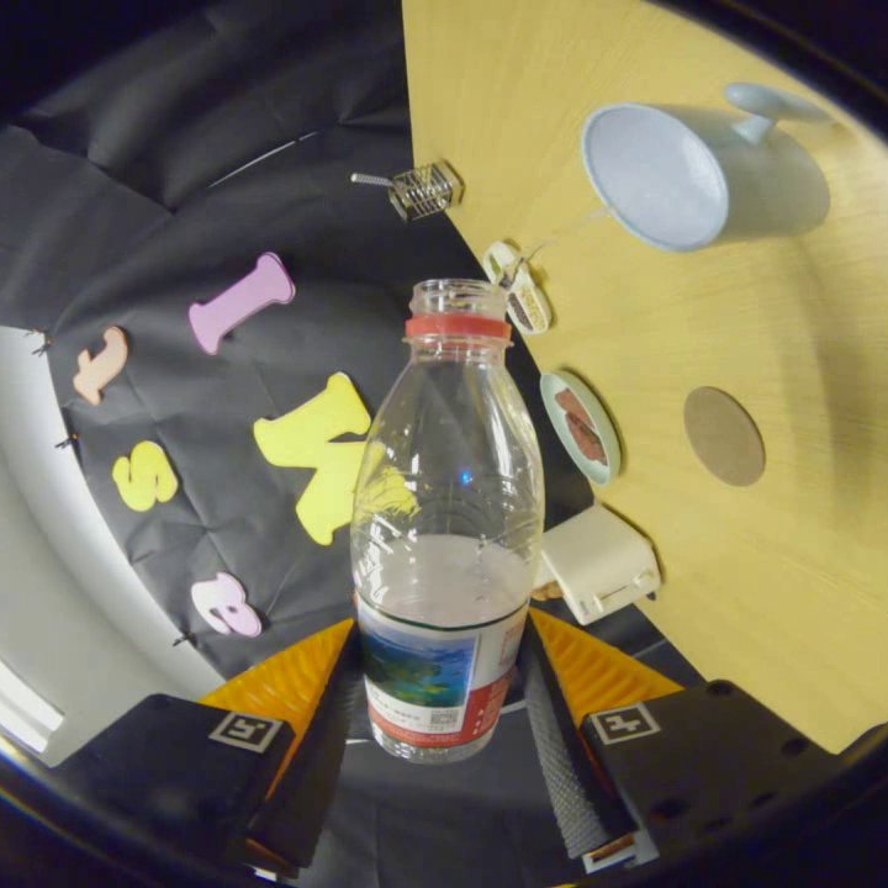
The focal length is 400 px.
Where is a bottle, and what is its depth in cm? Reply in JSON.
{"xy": [448, 501], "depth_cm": 10.3}
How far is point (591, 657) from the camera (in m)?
0.103
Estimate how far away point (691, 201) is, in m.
0.098
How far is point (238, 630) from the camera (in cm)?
107.2
